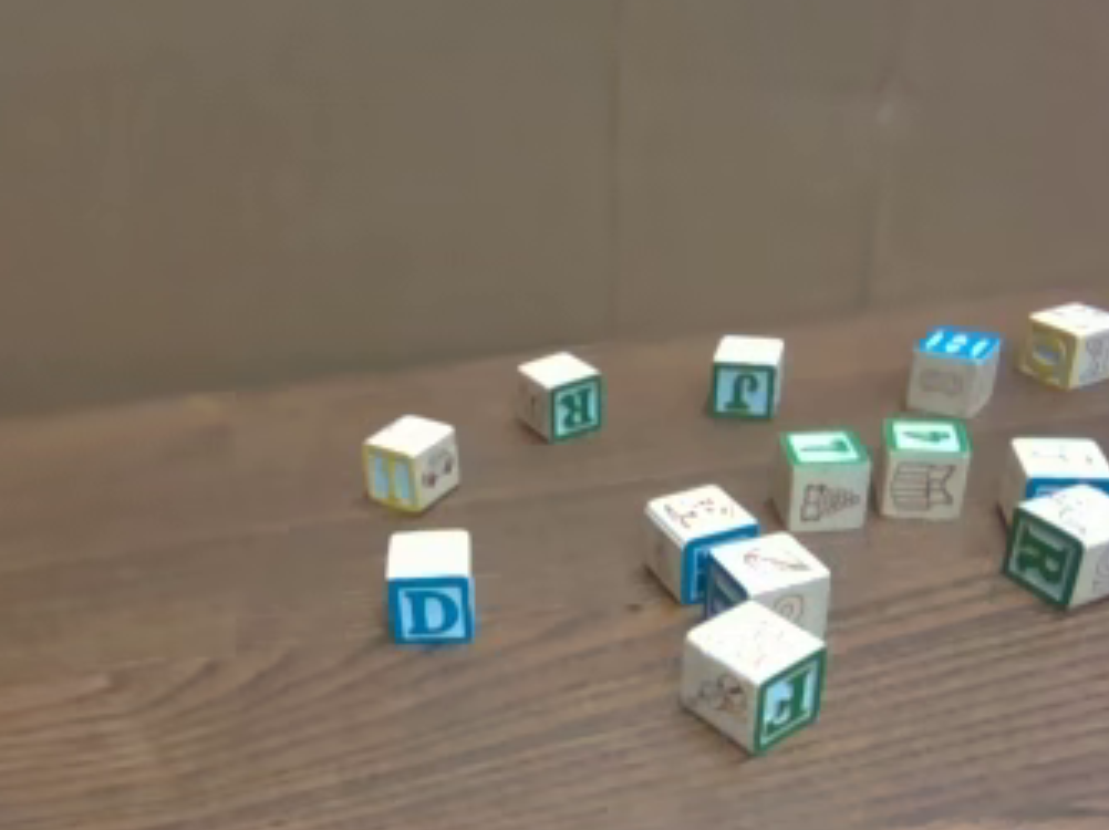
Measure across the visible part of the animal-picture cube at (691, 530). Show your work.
True span: about 3.8 cm
Edge pixels: (657, 573), (722, 493)
Apparent span = sqrt((722 - 657)^2 + (573 - 493)^2) = 103 px
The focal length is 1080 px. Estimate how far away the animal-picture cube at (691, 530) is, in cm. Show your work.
Depth = focal length * true span / apparent span = 1080 * 3.8 / 103 = 39.8 cm
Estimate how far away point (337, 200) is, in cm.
58.9
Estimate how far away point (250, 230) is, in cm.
59.6
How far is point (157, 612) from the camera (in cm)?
43.1
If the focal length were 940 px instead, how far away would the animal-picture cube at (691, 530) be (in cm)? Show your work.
Depth = focal length * true span / apparent span = 940 * 3.8 / 103 = 34.7 cm
